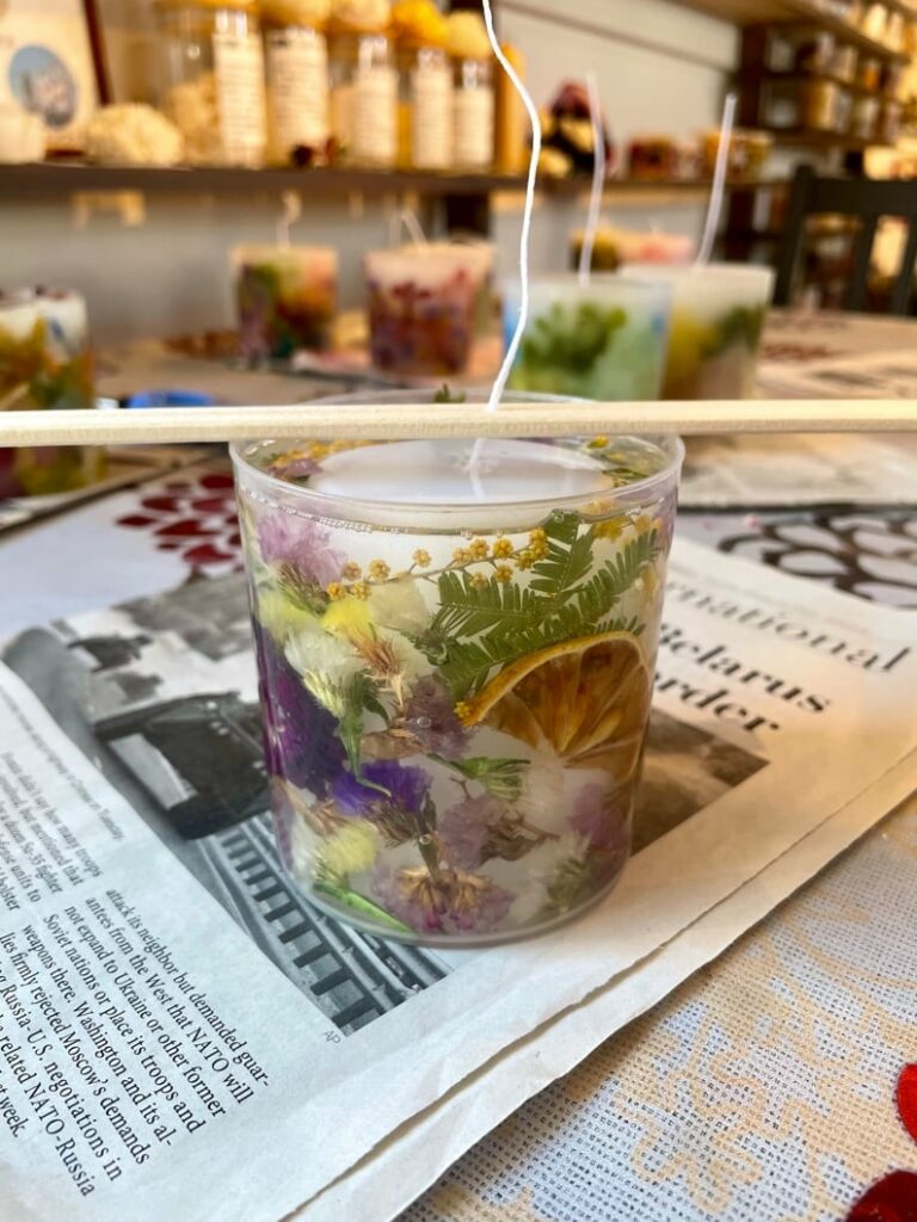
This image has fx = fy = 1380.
From where the camera sits, does the candle in clear glass at (454, 668) lie nearer than the jar with label at (472, 91)? Answer: yes
From the camera, how far is the dried citrus slice at (574, 701)? (Unit: cm) Use a full sentence. Answer: The dried citrus slice at (574, 701) has a depth from the camera of 27.6 centimetres.
Need depth of the glass jar rim from the camera. (Unit: cm) Use a full sentence. Answer: The camera is separated from the glass jar rim by 25.6 centimetres.
